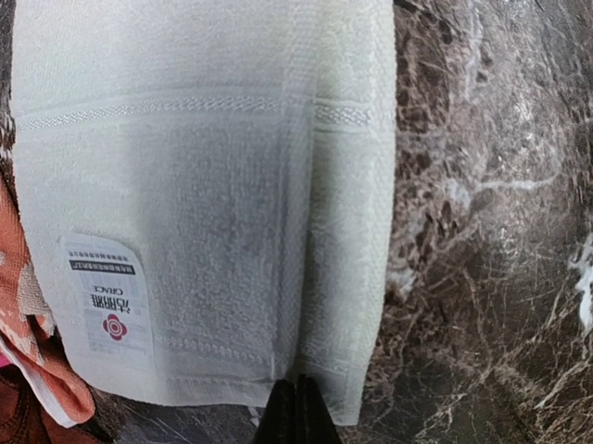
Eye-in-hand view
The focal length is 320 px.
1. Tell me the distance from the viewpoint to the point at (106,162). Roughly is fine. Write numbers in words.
eighty-two millimetres
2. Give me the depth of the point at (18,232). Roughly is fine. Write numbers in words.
one hundred twenty-six millimetres
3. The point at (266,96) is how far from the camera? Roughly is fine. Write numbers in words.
seventy millimetres
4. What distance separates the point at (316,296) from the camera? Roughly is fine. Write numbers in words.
eighty-four millimetres
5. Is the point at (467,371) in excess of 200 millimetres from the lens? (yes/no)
no
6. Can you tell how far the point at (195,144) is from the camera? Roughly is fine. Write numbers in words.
seventy-seven millimetres
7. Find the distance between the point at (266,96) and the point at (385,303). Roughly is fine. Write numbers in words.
sixty millimetres
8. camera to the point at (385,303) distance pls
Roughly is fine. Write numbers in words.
seventy-nine millimetres
